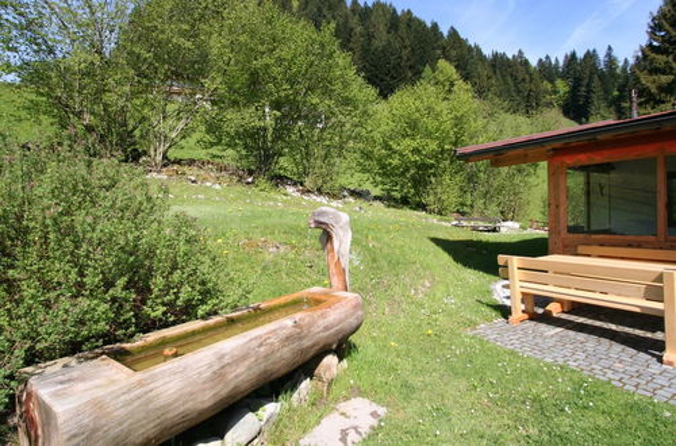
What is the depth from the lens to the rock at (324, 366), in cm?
370.7
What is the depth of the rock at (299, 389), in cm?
356.4
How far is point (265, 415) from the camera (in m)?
3.20
